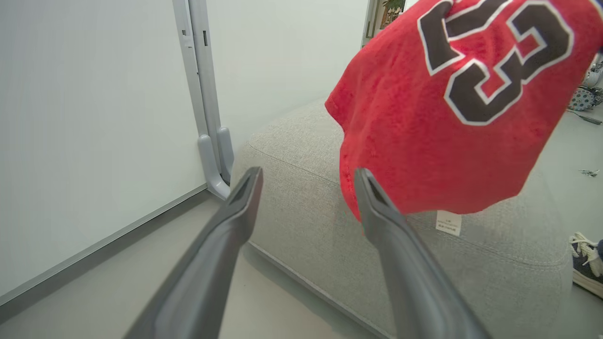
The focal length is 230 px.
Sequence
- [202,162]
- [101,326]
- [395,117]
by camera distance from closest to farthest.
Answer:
[395,117]
[101,326]
[202,162]

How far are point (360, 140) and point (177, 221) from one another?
2.138 ft

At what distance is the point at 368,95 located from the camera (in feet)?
0.651

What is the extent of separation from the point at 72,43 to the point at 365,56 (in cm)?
48.5

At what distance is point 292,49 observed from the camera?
81.3cm

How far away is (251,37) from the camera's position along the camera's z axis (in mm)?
653

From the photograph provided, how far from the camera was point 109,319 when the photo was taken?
43.5 cm

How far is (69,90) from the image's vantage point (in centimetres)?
38.2

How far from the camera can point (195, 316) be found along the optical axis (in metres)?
0.052

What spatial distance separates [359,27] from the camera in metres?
1.151

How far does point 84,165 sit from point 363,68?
0.547 metres

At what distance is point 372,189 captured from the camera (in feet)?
0.307

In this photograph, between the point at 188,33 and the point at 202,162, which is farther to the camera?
the point at 202,162

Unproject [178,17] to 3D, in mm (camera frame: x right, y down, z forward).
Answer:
(-267, -313, 486)

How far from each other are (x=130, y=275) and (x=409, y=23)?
0.699 metres

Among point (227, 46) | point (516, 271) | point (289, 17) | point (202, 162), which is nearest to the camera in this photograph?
point (516, 271)

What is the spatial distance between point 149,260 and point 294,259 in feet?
1.298

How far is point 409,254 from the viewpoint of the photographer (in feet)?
0.218

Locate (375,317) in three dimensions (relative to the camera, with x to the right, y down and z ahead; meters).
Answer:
(0.117, 0.248, 0.356)

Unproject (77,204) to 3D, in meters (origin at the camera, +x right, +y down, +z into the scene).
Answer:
(-0.457, 0.087, 0.446)

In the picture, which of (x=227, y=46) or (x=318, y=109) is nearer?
(x=318, y=109)

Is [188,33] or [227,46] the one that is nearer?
[188,33]

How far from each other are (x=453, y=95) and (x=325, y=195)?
0.229m
